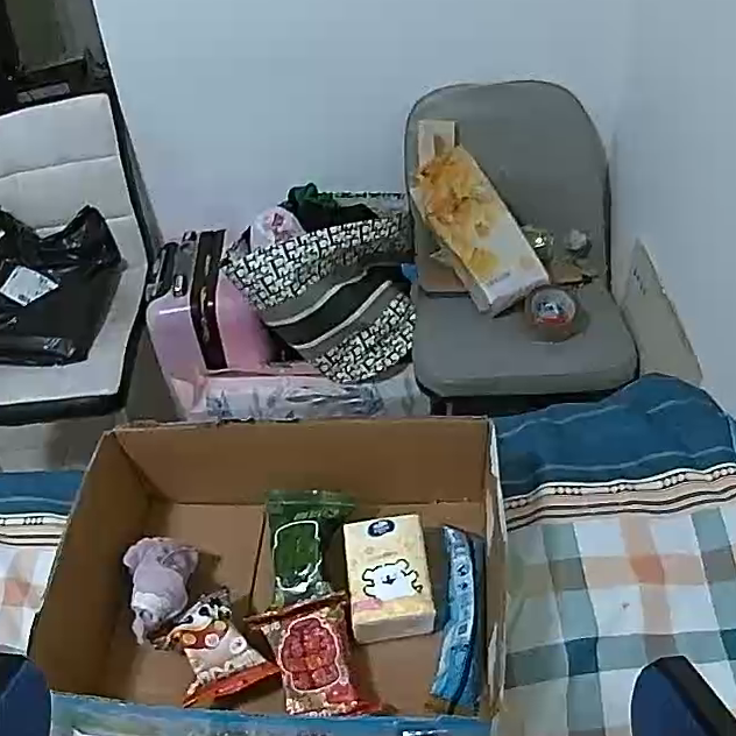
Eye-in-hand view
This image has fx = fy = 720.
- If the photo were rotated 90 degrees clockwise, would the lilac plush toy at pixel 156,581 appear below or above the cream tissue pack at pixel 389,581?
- above
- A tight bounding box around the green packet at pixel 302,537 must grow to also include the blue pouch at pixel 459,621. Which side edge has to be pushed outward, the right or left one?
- right
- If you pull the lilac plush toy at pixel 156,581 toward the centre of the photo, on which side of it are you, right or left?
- right
